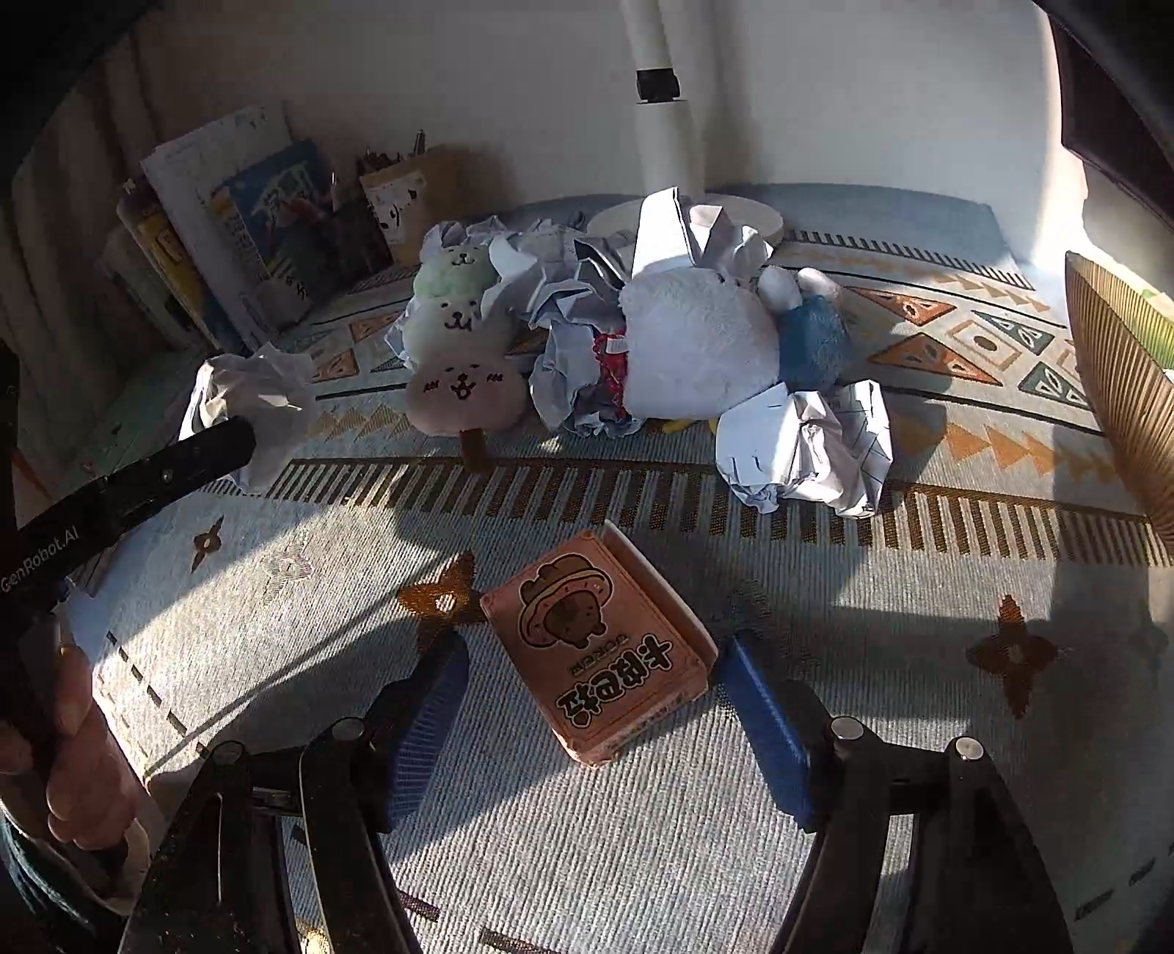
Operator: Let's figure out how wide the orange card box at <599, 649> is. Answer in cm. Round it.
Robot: Close to 5 cm.
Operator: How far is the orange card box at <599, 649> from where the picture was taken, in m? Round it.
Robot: Maybe 0.11 m.
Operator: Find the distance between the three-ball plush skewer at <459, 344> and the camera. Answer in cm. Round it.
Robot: I'd say 19 cm.
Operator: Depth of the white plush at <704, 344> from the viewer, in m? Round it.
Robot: Roughly 0.12 m from the viewpoint.
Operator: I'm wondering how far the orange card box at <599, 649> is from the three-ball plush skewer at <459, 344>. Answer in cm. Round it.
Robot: 15 cm or so.
